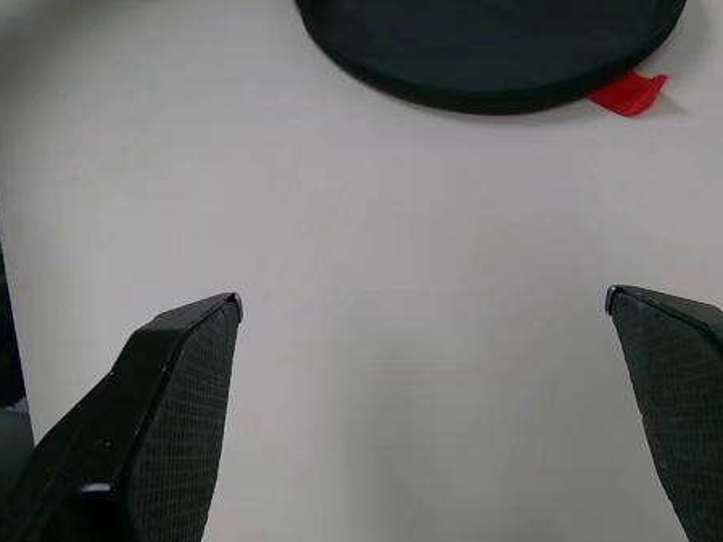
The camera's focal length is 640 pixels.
**Question:** How far back from the lens is pixel (155, 41)? (Unit: m)
**Answer:** 0.316 meters.

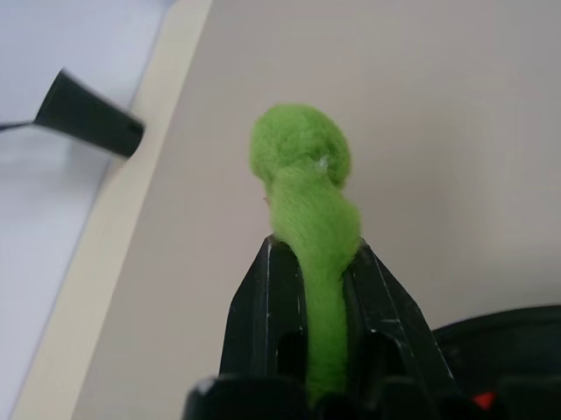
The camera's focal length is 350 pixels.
**Question:** How far back from the lens is pixel (301, 125)? (Unit: m)
**Answer:** 0.088 meters.

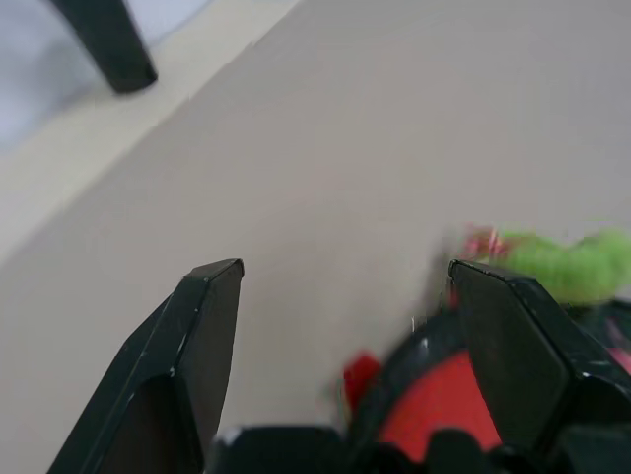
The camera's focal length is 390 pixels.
**Question:** How far back from the lens is pixel (227, 353)? (Unit: m)
**Answer:** 0.083 meters.

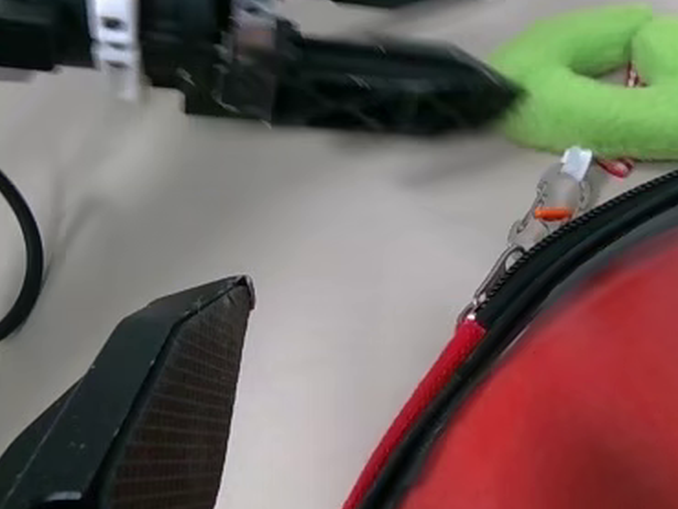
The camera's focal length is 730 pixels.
**Question:** How far back from the lens is pixel (99, 262)? (Unit: m)
**Answer:** 0.262 meters.

